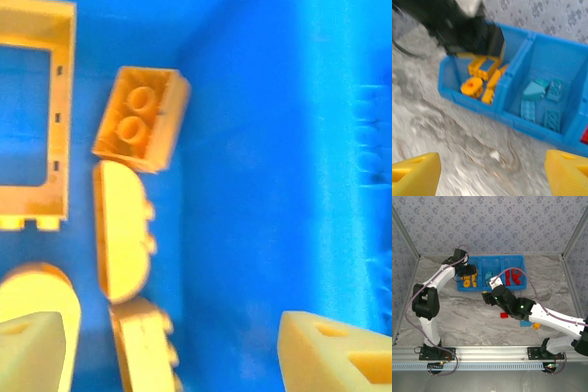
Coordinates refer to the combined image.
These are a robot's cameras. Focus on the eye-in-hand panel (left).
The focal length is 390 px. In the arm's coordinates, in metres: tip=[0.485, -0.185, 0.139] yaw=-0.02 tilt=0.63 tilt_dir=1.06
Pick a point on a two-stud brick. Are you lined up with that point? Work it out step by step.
Two-stud brick: at (139, 117)
Going straight down, the gripper lands at: (109, 284)
Gap right in the picture ≈ 0.014 m
Gap up in the picture ≈ 0.079 m
Picture right, in the arm's axes = (cos(yaw), sin(yaw)) = (cos(-0.02), sin(-0.02)) = (1.000, -0.020)
Picture up, in the arm's axes = (-sin(yaw), cos(yaw)) = (0.020, 1.000)
Move = gap right · picture right + gap up · picture up = 0.014 · (1.000, -0.020) + 0.079 · (0.020, 1.000) = (0.016, 0.079) m
Goal = tip + move = (0.485, -0.185) + (0.016, 0.079) = (0.501, -0.106) m
Distance to move = √(0.016² + 0.079²) = 0.081 m
Lined up (within 0.02 m)? 0.081 ≥ 0.02, so no
